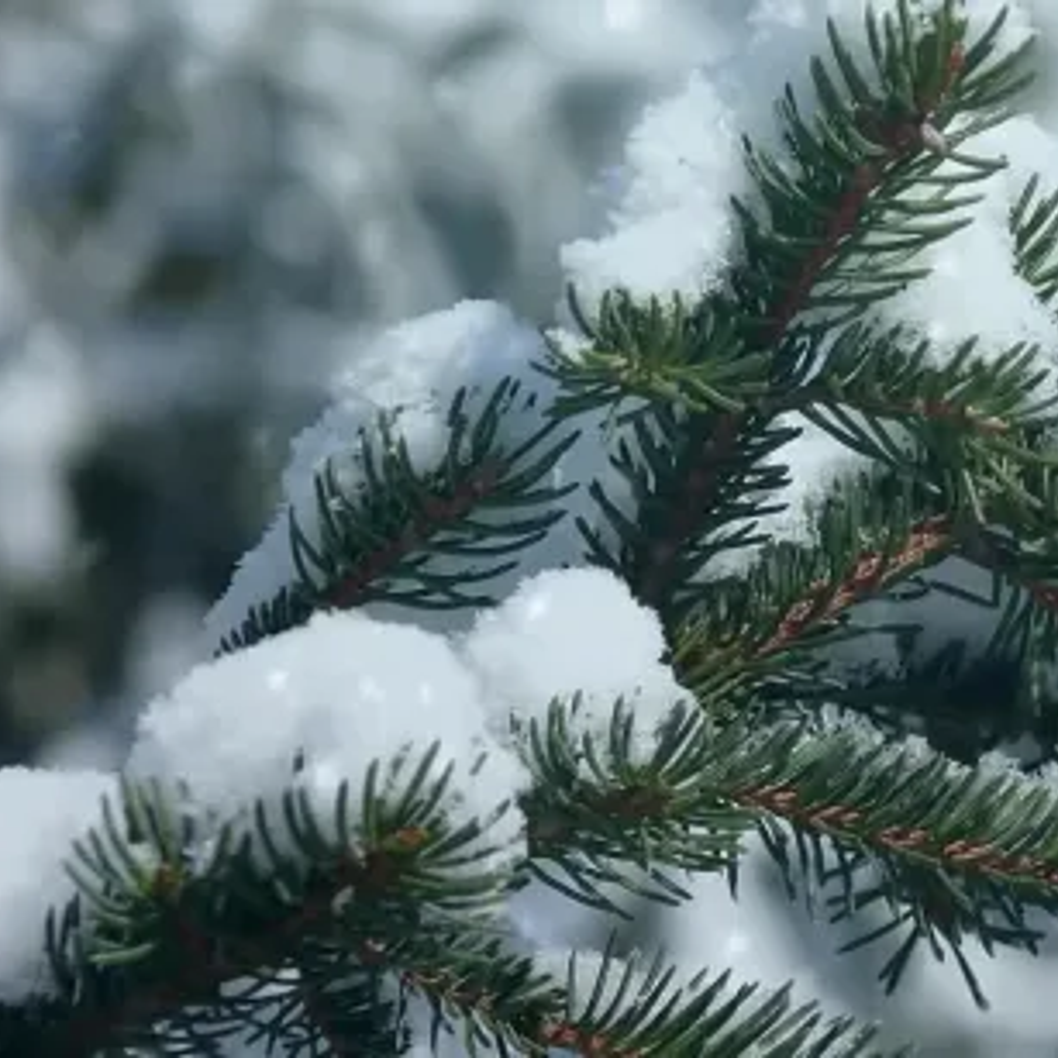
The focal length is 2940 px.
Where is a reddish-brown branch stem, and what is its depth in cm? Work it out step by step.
Position in the image: (777, 325)
Edges: (639, 594), (956, 49)
Size in pixels = √((956 − 639)² + (594 − 49)²) = 630 px
Real size ≈ 11.8 cm
Distance = focal length × real size / size in pixels = 2940 × 11.8 / 630 = 55.1 cm
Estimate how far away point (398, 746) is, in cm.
45.2
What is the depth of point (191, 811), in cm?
44.8
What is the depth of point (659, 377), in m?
0.51
